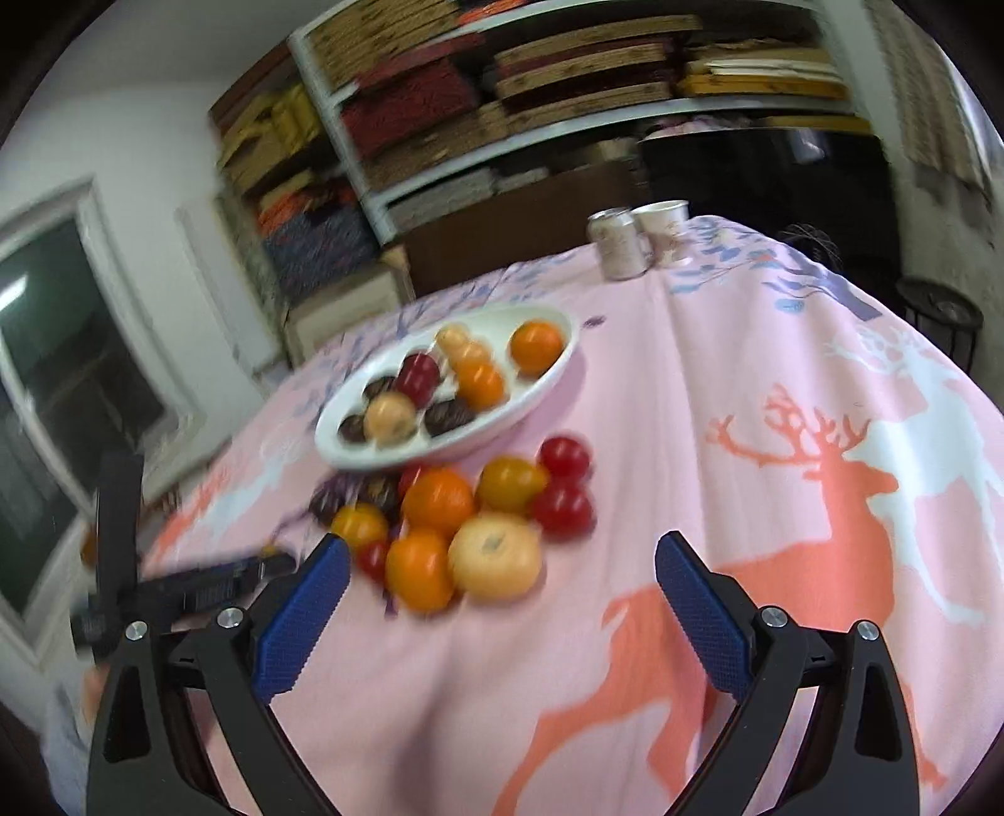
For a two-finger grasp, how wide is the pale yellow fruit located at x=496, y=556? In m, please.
About 0.043 m, judging by the image.

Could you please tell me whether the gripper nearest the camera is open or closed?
The gripper is open.

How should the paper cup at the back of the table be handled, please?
Grip it gently and keep it upright

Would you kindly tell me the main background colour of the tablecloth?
Pink

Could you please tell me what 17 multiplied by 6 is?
102

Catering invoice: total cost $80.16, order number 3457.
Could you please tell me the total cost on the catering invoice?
$80.16

